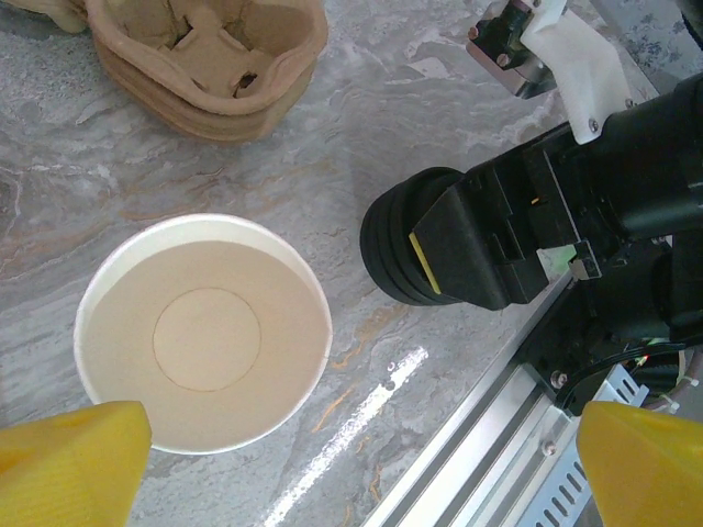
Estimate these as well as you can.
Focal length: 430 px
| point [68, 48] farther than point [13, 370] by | 4.0 centimetres |
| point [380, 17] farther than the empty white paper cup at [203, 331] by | 9.1 centimetres |
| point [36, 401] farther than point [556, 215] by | 5.2 centimetres |
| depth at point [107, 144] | 26.0 centimetres |
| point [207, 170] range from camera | 27.7 centimetres |
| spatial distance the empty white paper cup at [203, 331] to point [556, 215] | 20.1 centimetres |
